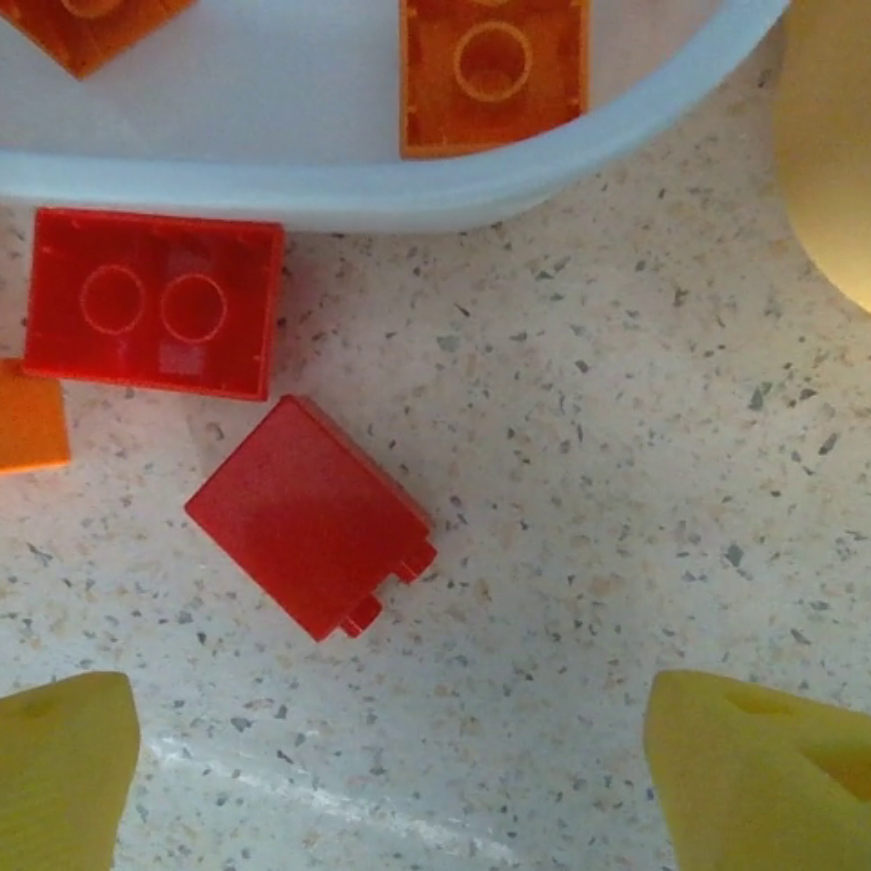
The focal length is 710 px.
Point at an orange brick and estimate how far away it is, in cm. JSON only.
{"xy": [494, 71], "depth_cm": 12.2}
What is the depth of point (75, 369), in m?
0.132
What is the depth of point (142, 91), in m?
0.148
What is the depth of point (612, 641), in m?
0.146
